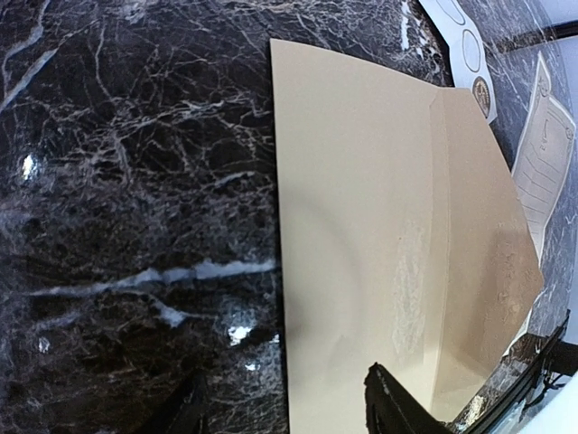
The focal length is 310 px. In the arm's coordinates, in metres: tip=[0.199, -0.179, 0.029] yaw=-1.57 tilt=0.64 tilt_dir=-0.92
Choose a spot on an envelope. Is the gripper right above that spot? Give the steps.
Envelope: at (412, 275)
Where the gripper would land: (262, 359)
Error right in the image ≈ 0.082 m
Error up in the image ≈ 0.021 m
Image right, in the arm's axes = (cos(yaw), sin(yaw)) = (cos(-1.57), sin(-1.57)) = (0.001, -1.000)
Image up, in the arm's axes = (-sin(yaw), cos(yaw)) = (1.000, 0.001)
Move = error right · image right + error up · image up = 0.082 · (0.001, -1.000) + 0.021 · (1.000, 0.001) = (0.021, -0.082) m
New position = tip + move = (0.199, -0.179) + (0.021, -0.082) = (0.220, -0.261) m
Distance to move = √(0.021² + (-0.082)²) = 0.085 m
Lined up (within 0.02 m)? 0.085 ≥ 0.02, so no
